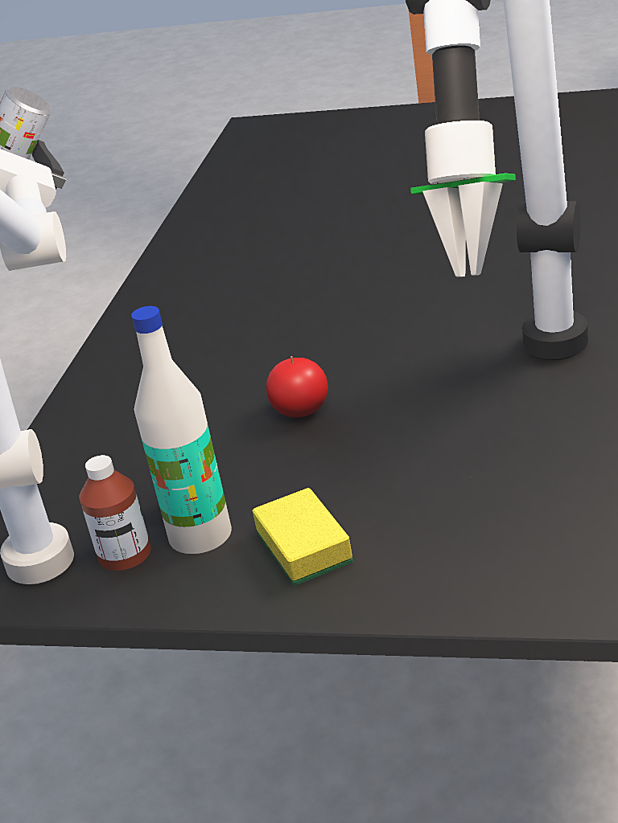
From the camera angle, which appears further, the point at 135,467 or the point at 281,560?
the point at 135,467

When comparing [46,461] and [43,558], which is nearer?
[43,558]

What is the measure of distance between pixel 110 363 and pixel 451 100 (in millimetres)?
854

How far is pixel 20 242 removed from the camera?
5.011ft

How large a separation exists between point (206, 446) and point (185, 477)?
0.041 metres

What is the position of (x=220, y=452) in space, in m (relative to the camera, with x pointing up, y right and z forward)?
(-0.053, -0.115, 1.697)

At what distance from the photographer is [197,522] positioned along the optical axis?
1500mm

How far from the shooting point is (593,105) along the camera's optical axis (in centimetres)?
251.2

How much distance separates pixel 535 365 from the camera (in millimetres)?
1758

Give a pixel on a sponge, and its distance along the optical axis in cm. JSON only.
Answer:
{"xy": [302, 536], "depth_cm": 146.1}

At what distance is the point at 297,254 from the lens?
215.8cm

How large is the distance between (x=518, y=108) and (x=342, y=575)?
0.597 m

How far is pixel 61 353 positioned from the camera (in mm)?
3471

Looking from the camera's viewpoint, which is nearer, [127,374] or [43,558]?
[43,558]

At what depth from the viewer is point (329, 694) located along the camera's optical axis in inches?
89.24

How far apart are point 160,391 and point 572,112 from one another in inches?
54.31

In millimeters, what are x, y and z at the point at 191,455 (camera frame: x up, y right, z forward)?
(-49, -131, 1455)

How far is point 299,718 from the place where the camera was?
2.229 meters
